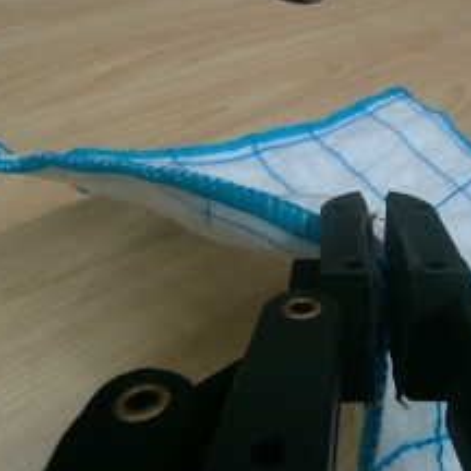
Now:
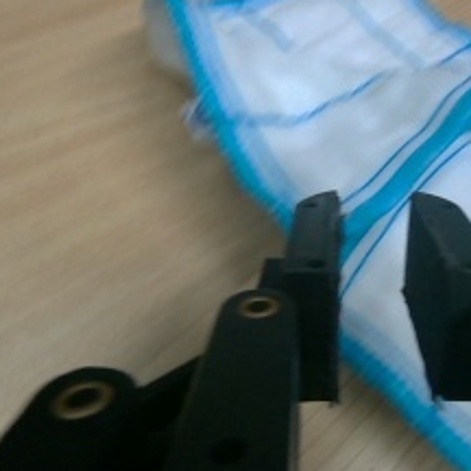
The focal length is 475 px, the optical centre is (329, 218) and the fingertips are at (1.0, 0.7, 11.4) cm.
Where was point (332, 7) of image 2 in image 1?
[383, 135]
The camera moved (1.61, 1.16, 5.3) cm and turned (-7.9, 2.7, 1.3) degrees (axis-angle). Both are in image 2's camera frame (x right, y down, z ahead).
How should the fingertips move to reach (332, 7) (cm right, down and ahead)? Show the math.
Match in image 1: (383, 135)
Lens distortion: small
Without the rotation = (383, 135) rotated by (7.9, -2.7, -1.3) degrees = (359, 65)
Disparity in y = 65 - 7 = 58 px
Pixels from centre = 65 - 218 = -153 px
Depth = (focal length * move down - pixels from centre * move ahead) / disparity = (475 * 1.16 - (-153) * 5.3) / 58 = (551 - (-810.9)) / 58 = 1361.9 / 58 = 23.5 cm
Right of the camera = (x - centre x) * depth / focal length = (332 - 329) * 23.5 / 475 = 0.1 cm
Down from the camera = (y - centre y) * depth / focal length = (7 - 218) * 23.5 / 475 = -10.4 cm
Offset = (right, down, depth) - fingertips = (0.1, -10.4, 23.5) - (1.0, 0.7, 11.4) = (-0.9, -11.1, 12.1) cm
Would the fingertips close on that exact spot? no
